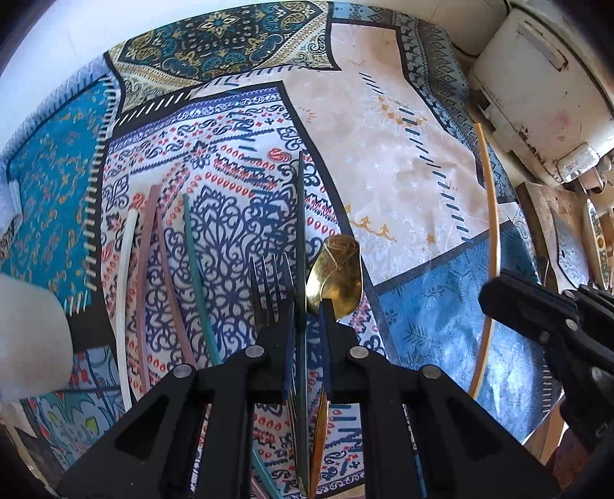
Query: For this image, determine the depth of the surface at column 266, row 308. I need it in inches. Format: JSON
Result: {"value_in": 5.1}
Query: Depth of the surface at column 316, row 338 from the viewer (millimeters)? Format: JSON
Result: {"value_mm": 128}
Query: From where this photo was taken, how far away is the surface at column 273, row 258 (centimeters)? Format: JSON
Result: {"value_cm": 13.6}
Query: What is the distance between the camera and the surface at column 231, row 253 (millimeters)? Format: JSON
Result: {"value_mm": 134}
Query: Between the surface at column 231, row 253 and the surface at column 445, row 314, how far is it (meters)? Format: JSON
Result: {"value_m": 0.150}
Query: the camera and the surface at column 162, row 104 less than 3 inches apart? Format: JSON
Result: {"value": false}
